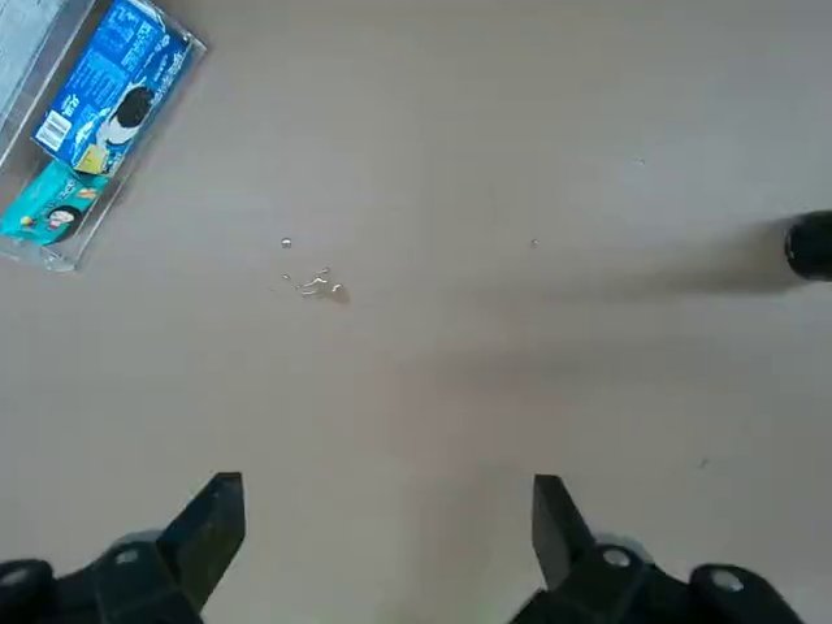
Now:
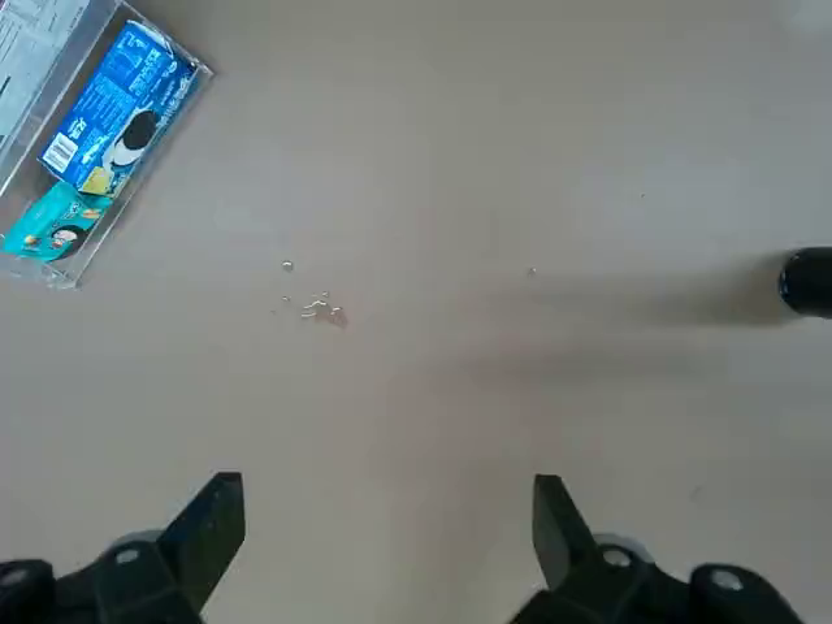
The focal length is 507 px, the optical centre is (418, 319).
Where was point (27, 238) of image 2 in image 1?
[24, 219]
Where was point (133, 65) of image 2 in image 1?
[125, 39]
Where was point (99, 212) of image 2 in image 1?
[95, 192]
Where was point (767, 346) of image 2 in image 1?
[773, 314]
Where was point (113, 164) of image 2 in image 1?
[108, 142]
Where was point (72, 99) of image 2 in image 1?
[63, 75]
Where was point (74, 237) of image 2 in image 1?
[71, 218]
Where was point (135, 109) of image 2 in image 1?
[129, 85]
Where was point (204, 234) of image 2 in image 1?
[202, 213]
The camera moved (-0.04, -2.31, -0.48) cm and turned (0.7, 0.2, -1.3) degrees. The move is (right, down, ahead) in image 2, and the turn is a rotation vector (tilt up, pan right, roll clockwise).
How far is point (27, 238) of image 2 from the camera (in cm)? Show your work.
Same point in image 1: (24, 219)
Lens distortion: small
With the camera's turn undone = (24, 219) rotated by (-0.7, -0.2, 1.3) degrees = (24, 216)
Shift in y = 216 - 238 = -22 px
Pixels from centre = 216 - 319 = -103 px
Depth = (focal length * move down - pixels from centre * move ahead) / shift = (507 * (-2.31) - (-103) * (-0.48)) / (-22) = (-1171.17 - 49.44) / (-22) = -1220.61 / (-22) = 55.5 cm
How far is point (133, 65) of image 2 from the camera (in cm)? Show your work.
Same point in image 1: (125, 39)
Lens distortion: small
With the camera's turn undone = (125, 39) rotated by (-0.7, -0.2, 1.3) degrees = (131, 40)
Shift in y = 40 - 65 = -25 px
Pixels from centre = 40 - 319 = -279 px
Depth = (focal length * move down - pixels from centre * move ahead) / shift = (507 * (-2.31) - (-279) * (-0.48)) / (-25) = (-1171.17 - 133.92) / (-25) = -1305.09 / (-25) = 52.2 cm
